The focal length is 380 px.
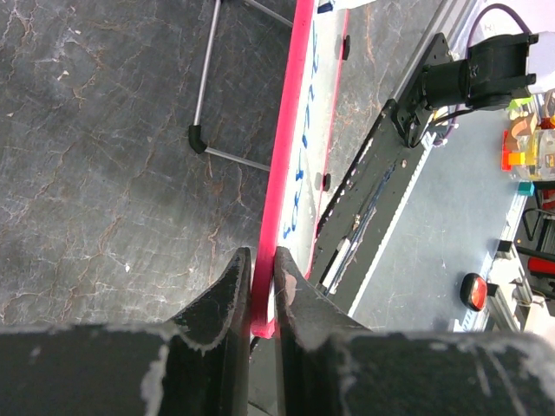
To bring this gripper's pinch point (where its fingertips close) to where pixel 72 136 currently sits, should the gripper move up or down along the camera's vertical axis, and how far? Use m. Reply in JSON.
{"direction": "up", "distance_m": 0.071}

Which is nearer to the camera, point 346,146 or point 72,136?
point 72,136

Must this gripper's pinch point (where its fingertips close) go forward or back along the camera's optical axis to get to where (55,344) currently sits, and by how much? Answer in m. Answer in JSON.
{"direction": "back", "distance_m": 0.114}

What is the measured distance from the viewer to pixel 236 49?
1.164 feet

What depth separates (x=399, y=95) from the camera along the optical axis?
21.23 inches

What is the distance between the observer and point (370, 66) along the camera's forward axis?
497 millimetres

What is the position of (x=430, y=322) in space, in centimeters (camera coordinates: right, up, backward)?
(26.5, -19.9, -65.4)

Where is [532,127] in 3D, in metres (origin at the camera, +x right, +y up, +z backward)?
(0.585, 0.184, -0.870)

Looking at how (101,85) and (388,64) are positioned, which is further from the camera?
(388,64)

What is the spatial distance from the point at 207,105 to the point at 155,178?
0.083 m

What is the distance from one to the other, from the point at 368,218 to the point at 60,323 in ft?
1.244

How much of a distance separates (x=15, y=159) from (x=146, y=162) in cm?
9.1

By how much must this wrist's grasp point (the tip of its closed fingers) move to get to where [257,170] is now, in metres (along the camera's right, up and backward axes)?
(-0.014, 0.057, -0.231)

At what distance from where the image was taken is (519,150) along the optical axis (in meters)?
0.851

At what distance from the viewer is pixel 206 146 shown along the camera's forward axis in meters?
0.337

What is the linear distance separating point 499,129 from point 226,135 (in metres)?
0.714

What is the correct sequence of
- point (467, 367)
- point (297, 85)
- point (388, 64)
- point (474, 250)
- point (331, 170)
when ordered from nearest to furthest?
point (467, 367)
point (297, 85)
point (331, 170)
point (388, 64)
point (474, 250)

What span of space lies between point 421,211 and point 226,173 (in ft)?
1.249

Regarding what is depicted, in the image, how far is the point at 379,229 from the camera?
0.530 m

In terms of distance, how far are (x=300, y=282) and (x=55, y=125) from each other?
9.18 inches

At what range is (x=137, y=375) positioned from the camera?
33mm

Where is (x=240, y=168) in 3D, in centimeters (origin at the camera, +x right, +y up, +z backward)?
(-3.6, 3.8, -36.6)

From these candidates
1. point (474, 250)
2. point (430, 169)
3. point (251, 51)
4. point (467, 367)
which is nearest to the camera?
point (467, 367)

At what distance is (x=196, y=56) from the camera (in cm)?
32.7

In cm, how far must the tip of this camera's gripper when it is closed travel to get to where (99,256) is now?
18.7

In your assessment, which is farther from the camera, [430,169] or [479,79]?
[430,169]

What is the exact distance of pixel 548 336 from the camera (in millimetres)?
925
